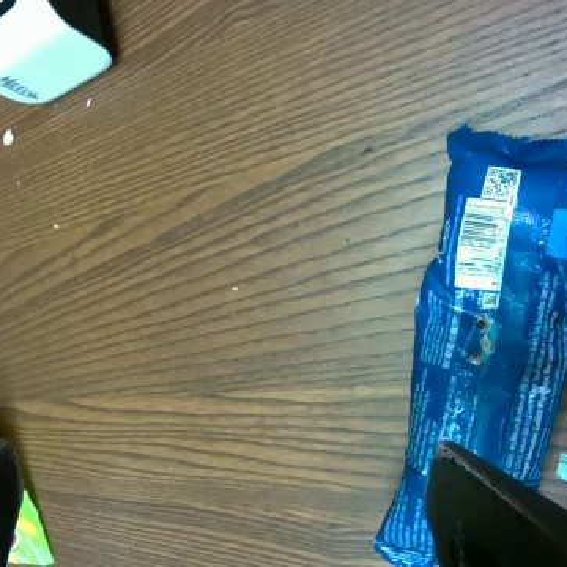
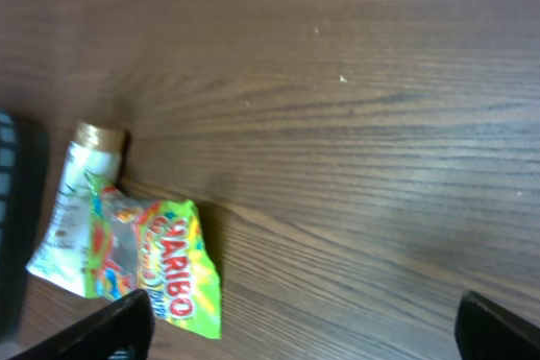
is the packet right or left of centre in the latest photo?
left

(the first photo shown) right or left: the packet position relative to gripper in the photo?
right

